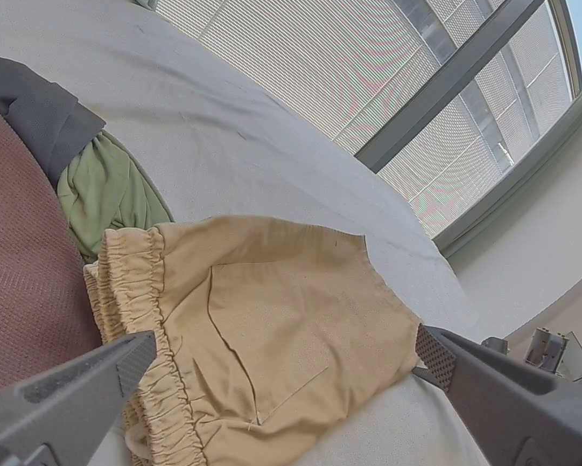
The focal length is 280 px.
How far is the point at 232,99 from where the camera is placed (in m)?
0.63

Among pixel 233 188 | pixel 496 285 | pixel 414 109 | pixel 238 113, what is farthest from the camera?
pixel 496 285

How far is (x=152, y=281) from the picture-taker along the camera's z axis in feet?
0.49

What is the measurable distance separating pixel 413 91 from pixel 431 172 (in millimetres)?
530

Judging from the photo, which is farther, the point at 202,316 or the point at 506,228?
the point at 506,228

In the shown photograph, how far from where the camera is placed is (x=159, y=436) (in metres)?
0.12

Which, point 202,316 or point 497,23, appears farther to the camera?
point 497,23

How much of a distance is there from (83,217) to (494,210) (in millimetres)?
2236

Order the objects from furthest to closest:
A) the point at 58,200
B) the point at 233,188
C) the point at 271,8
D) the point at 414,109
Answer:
the point at 414,109, the point at 271,8, the point at 233,188, the point at 58,200

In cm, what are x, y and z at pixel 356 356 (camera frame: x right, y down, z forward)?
(7.4, 14.2, 30.4)

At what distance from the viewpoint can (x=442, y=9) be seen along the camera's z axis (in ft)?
3.26

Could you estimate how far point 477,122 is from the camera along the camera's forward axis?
1.39 metres

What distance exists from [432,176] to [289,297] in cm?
167.2

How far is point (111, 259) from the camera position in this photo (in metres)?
0.13

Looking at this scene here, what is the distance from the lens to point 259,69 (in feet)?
3.54

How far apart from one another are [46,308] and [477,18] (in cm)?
186.4

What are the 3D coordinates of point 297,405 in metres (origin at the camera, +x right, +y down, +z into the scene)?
(0.006, 0.140, 0.210)

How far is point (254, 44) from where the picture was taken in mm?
988

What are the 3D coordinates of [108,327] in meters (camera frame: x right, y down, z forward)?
(-0.098, 0.054, 0.133)

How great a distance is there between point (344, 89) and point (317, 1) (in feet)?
1.44

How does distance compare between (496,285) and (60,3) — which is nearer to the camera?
(60,3)

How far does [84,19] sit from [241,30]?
2.416ft

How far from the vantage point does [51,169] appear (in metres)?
0.16
